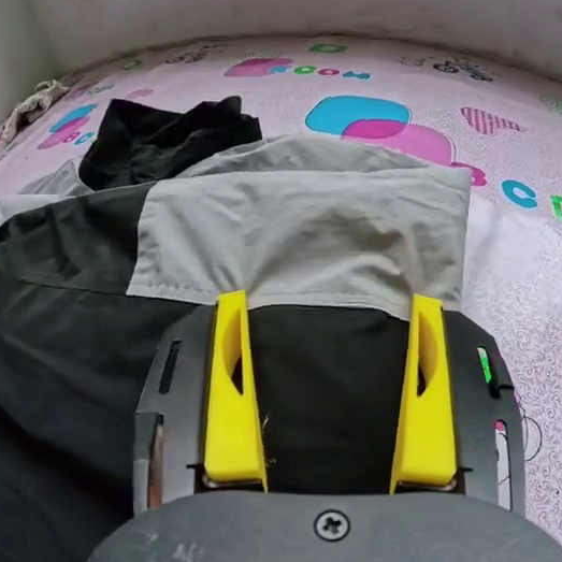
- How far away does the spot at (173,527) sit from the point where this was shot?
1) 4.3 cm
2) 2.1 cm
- 1) 4.3 cm
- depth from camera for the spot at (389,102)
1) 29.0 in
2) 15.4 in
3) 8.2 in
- 2) 15.4 in
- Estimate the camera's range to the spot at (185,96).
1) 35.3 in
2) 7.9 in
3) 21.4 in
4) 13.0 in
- 3) 21.4 in
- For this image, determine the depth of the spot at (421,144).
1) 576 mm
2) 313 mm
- 2) 313 mm
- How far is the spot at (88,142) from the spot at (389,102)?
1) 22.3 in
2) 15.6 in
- 1) 22.3 in
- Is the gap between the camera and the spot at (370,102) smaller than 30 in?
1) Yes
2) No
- 1) Yes
